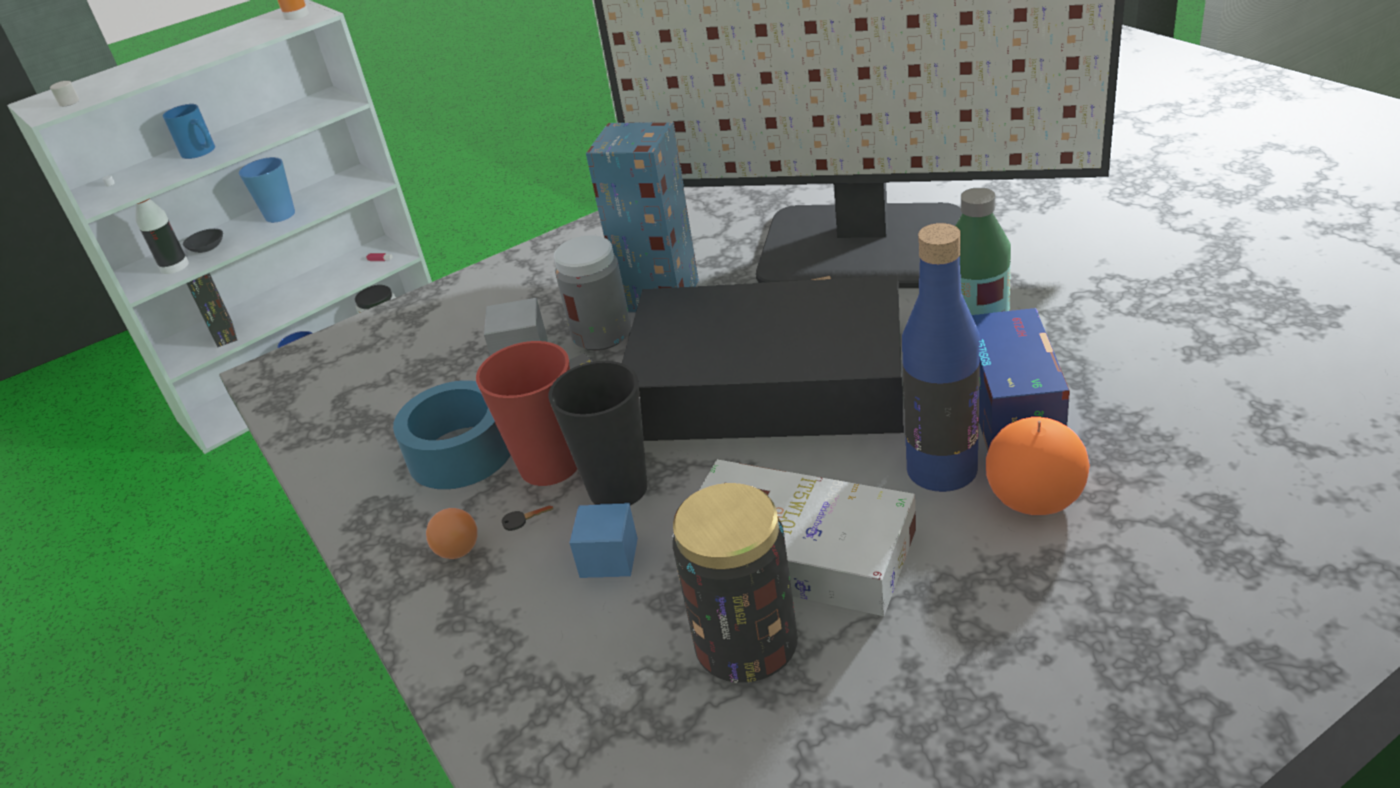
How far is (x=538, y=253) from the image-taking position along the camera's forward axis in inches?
53.96

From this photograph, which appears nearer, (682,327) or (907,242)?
(682,327)

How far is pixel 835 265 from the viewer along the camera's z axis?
4.061ft

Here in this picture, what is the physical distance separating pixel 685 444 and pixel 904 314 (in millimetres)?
282

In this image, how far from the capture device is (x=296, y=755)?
167.9 centimetres

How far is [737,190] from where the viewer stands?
56.20 inches

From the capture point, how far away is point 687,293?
3.715 feet

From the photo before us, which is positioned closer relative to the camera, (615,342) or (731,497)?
(731,497)

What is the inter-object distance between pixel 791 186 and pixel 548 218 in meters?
1.587

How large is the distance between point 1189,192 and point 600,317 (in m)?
0.677

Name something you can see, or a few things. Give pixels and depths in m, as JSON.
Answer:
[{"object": "cup", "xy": [604, 433], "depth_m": 0.929}]

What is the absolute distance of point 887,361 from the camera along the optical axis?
3.278 ft

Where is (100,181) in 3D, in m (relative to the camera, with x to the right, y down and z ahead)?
(-1.115, -0.395, 2.116)

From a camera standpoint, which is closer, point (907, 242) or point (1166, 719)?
point (1166, 719)

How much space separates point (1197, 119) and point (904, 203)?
405 mm

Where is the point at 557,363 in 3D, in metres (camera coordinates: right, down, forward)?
(-0.127, -0.027, 1.014)

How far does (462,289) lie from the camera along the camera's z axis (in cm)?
132.8

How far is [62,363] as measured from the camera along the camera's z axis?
2.671 m
